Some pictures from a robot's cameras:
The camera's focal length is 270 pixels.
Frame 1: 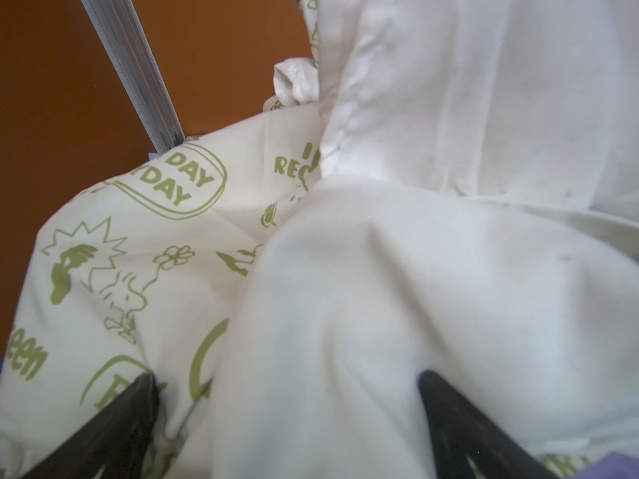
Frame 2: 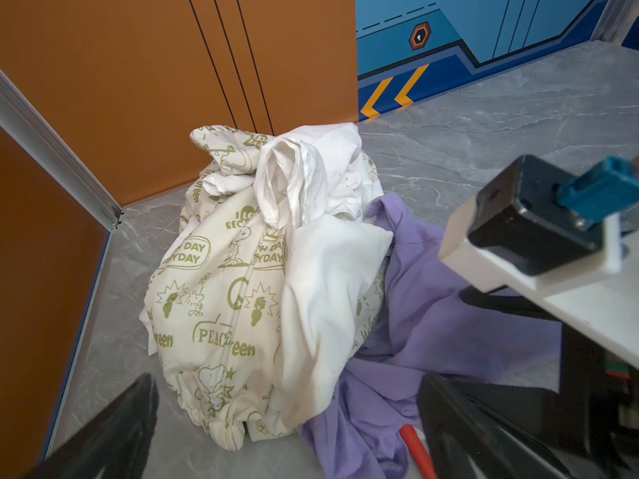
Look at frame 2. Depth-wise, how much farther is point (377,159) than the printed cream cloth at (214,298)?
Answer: Roughly 0.256 meters.
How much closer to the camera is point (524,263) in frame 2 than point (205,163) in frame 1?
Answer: 0.039 meters.
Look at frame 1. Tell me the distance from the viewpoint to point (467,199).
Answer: Roughly 0.097 meters.
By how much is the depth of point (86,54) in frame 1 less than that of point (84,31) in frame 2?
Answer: 0.077 meters.
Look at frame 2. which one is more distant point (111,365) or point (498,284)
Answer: Point (111,365).
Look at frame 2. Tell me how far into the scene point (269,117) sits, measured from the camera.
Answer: Roughly 0.567 meters.
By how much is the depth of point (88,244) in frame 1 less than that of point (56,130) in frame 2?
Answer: 0.336 meters.
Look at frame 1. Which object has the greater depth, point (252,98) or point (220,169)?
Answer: Point (252,98).
